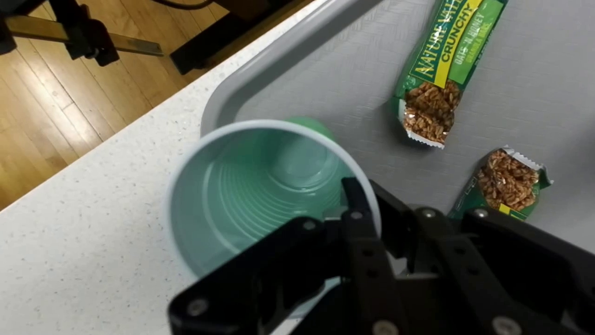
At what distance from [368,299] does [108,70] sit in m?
1.308

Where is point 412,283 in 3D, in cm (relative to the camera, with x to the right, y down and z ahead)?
(3.0, 3.3, 9.3)

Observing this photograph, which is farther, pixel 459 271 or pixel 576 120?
pixel 576 120

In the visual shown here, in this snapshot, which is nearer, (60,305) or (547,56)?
(547,56)

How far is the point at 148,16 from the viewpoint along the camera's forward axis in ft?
3.567

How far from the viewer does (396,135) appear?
10.16 inches

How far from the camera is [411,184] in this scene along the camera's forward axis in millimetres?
267

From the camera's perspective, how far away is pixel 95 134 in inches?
47.92

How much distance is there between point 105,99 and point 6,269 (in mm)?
991

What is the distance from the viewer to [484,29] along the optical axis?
213mm

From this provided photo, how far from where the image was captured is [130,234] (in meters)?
0.305

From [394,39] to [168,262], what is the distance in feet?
0.874

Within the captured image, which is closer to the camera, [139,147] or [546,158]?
[546,158]

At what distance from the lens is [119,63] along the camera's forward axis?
1138mm

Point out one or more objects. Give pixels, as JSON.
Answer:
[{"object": "green plastic cup", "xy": [261, 191]}]

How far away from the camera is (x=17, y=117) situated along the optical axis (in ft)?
4.008

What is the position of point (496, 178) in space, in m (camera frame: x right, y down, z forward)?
(0.138, 0.010, 0.240)

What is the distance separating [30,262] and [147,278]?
11.4 cm
